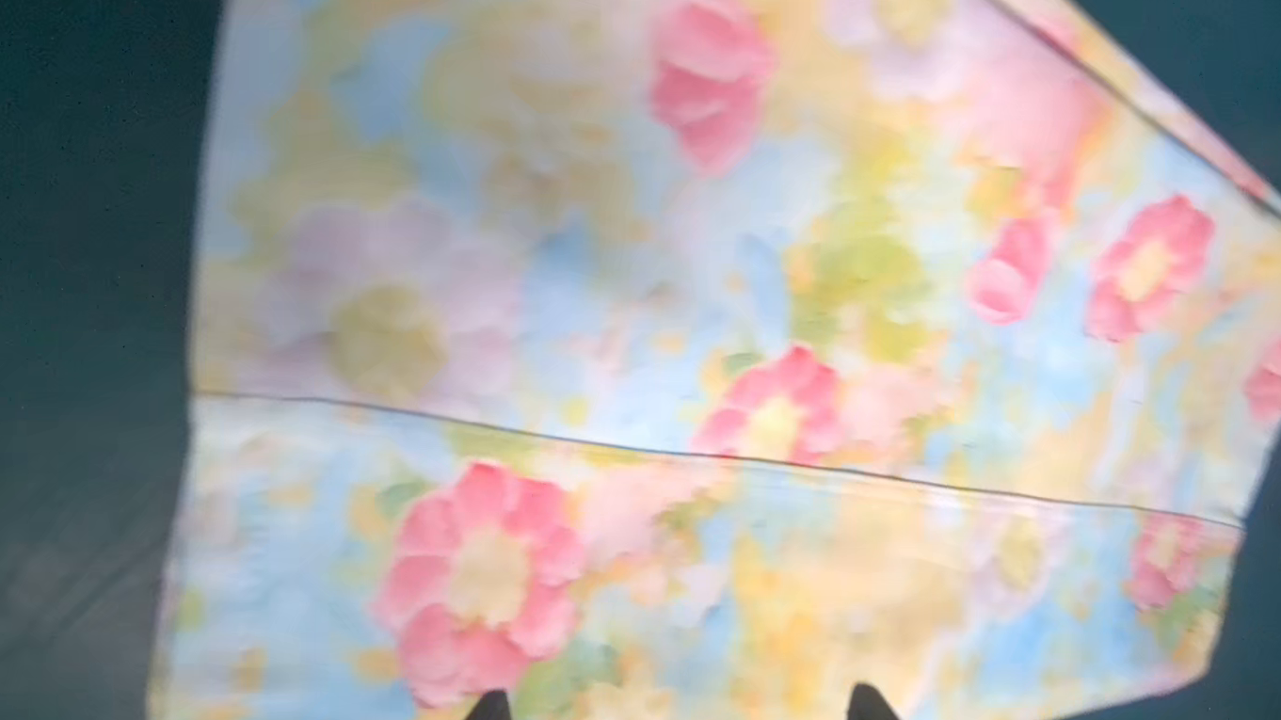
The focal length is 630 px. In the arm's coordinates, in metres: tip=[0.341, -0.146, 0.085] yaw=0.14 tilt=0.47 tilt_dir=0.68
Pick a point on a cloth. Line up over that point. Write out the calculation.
Cloth: pixel (762, 334)
Going straight down, the gripper lands at: (572, 474)
Error right in the image ≈ 0.052 m
Error up in the image ≈ 0.027 m
Image right, in the arm's axes = (cos(yaw), sin(yaw)) = (cos(0.14), sin(0.14)) = (0.990, 0.140)
Image up, in the arm's axes = (-sin(yaw), cos(yaw)) = (-0.140, 0.990)
Move = error right * image right + error up * image up = 0.052 * (0.990, 0.140) + 0.027 * (-0.140, 0.990) = (0.048, 0.034) m
New position = tip + move = (0.341, -0.146) + (0.048, 0.034) = (0.389, -0.112) m
Length of the move = sqrt(0.048^2 + 0.034^2) = 0.059 m
Already lined up (within 0.02 m)? 0.059 >= 0.02, so no
